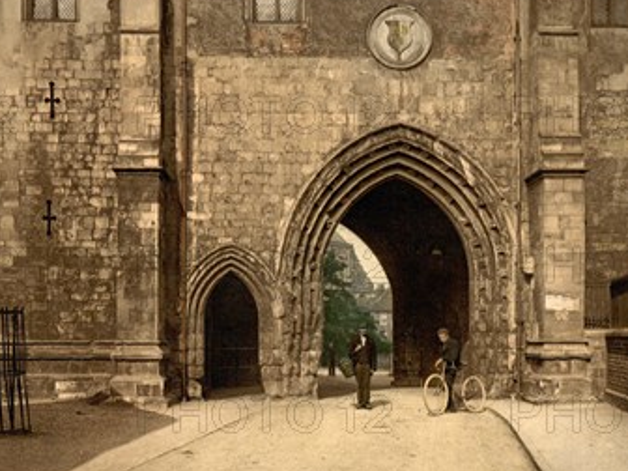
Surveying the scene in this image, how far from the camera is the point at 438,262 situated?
28.3m

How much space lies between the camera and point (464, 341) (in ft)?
87.6

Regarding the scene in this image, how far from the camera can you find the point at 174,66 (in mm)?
19900

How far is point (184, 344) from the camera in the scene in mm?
19864

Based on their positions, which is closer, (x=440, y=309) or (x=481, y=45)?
(x=481, y=45)

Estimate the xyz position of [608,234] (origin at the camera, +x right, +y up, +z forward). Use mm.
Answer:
(5578, 20, 20347)

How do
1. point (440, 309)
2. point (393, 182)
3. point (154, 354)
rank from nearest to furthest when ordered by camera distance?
point (154, 354)
point (393, 182)
point (440, 309)

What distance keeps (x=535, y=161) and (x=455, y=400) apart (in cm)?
464

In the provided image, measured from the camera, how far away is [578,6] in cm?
2042

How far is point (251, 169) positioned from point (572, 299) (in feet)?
20.7

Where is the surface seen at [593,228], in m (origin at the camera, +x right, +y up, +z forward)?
(5.30, 0.13, 20.36)

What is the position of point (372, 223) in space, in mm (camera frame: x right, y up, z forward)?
(1560, 325, 28457)

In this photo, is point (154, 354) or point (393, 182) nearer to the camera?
point (154, 354)

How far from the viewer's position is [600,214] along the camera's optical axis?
20.4m

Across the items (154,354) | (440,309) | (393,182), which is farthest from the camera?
(440,309)

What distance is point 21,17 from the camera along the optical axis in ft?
65.7

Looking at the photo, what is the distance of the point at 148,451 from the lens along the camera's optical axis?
13.1 m

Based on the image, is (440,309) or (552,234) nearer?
(552,234)

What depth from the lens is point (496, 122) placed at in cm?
2027

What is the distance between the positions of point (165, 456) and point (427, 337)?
16662mm

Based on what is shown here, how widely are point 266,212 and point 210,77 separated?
2.74 metres

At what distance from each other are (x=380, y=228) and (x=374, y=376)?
10.6 meters

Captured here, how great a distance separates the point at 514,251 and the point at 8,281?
9.38 m
